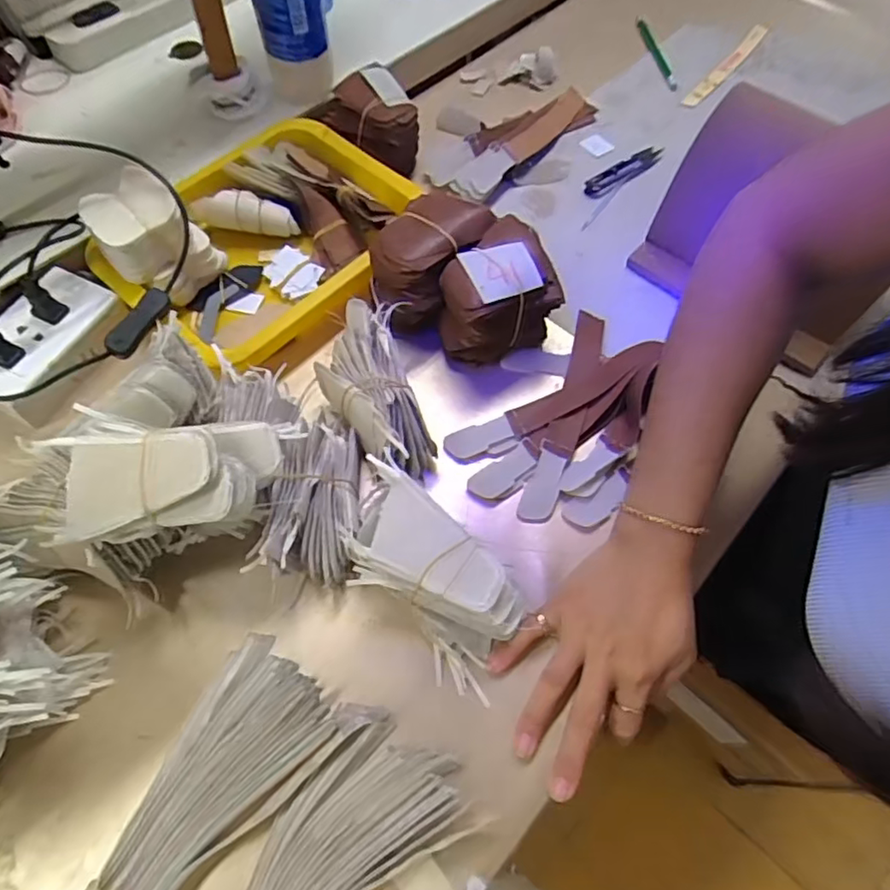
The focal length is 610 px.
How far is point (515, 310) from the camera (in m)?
0.455
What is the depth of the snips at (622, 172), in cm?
61.7
